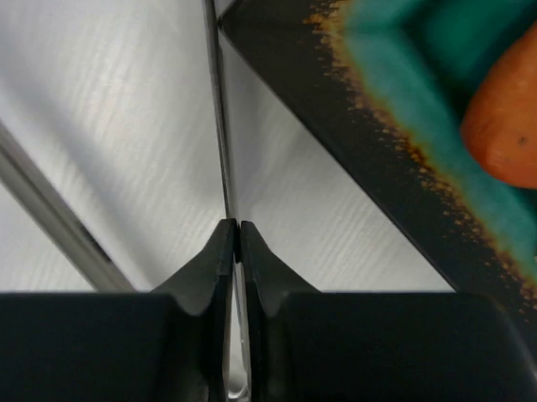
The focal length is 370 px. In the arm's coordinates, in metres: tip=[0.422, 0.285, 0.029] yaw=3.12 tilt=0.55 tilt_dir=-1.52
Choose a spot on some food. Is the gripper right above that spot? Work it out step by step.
Food: pixel (501, 122)
Spot straight below the gripper: (238, 211)
Error right in the image ≈ 0.084 m
Error up in the image ≈ 0.045 m
Image right, in the arm's axes = (cos(yaw), sin(yaw)) = (cos(3.12), sin(3.12)) = (-1.000, 0.022)
Image up, in the arm's axes = (-sin(yaw), cos(yaw)) = (-0.022, -1.000)
Move = error right × image right + error up × image up = 0.084 × (-1.000, 0.022) + 0.045 × (-0.022, -1.000) = (-0.085, -0.043) m
Goal = tip + move = (0.422, 0.285) + (-0.085, -0.043) = (0.337, 0.242) m
Distance to move = √((-0.085)² + (-0.043)²) = 0.095 m
Lined up (within 0.02 m)? 0.095 ≥ 0.02, so no
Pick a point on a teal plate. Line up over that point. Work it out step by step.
Teal plate: pixel (377, 43)
Spot straight below the gripper: (238, 211)
Error right in the image ≈ 0.049 m
Error up in the image ≈ 0.069 m
Image right, in the arm's axes = (cos(yaw), sin(yaw)) = (cos(3.12), sin(3.12)) = (-1.000, 0.022)
Image up, in the arm's axes = (-sin(yaw), cos(yaw)) = (-0.022, -1.000)
Move = error right × image right + error up × image up = 0.049 × (-1.000, 0.022) + 0.069 × (-0.022, -1.000) = (-0.051, -0.068) m
Goal = tip + move = (0.422, 0.285) + (-0.051, -0.068) = (0.371, 0.217) m
Distance to move = √((-0.051)² + (-0.068)²) = 0.085 m
Lined up already (within 0.02 m)? 0.085 ≥ 0.02, so no
